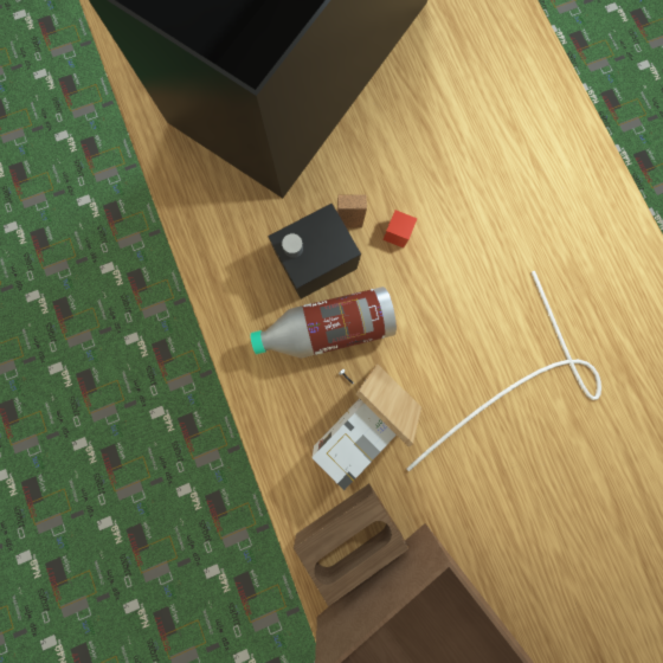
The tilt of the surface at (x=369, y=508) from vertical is 90 degrees.
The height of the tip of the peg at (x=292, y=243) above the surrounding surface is 18 mm.
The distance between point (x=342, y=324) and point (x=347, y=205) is 159 mm.
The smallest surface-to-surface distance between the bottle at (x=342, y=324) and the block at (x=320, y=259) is 17 mm.
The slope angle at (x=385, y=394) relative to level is 60 degrees.
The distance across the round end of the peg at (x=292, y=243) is 24 mm.
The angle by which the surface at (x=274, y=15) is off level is 0 degrees.
